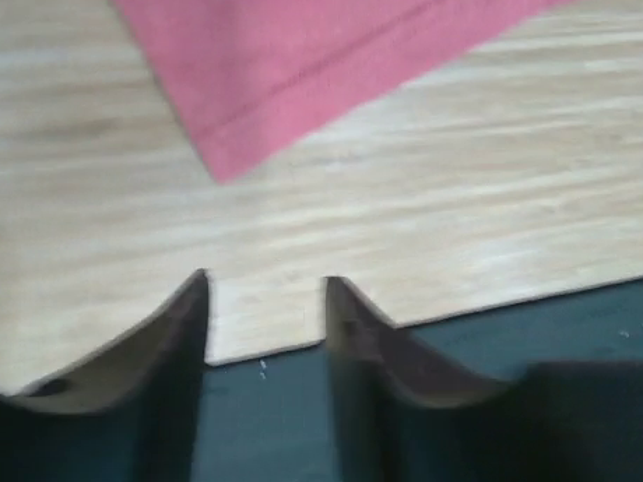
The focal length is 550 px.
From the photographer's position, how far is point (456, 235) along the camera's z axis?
0.248 m

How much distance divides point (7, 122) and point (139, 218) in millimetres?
53

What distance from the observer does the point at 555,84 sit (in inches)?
8.76

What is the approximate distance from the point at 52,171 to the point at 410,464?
0.513 feet

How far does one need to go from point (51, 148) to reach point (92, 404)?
0.432ft

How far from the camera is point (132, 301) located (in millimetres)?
210

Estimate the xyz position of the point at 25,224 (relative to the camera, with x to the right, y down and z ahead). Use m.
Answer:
(-0.101, -0.006, 0.180)

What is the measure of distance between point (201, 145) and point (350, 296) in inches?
3.51

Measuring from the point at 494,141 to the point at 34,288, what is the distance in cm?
18.7

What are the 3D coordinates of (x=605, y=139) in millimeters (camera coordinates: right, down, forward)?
(124, -45, 247)

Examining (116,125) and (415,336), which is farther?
(415,336)

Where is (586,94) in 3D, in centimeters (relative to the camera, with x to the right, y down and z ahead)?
(10.9, -6.0, 23.0)

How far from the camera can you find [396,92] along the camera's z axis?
0.658ft

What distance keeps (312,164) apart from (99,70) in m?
0.081

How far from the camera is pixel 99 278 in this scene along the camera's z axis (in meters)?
0.200

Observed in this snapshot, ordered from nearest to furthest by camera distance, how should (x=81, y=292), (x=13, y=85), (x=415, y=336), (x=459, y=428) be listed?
(x=459, y=428) → (x=13, y=85) → (x=81, y=292) → (x=415, y=336)

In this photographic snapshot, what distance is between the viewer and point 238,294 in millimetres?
225

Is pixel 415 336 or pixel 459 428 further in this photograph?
pixel 415 336

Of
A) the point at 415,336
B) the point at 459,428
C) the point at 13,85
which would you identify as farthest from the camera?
the point at 415,336

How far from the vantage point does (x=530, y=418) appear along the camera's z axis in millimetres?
41

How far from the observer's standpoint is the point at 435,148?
0.721 ft

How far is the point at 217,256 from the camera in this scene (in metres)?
0.213

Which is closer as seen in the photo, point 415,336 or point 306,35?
point 306,35
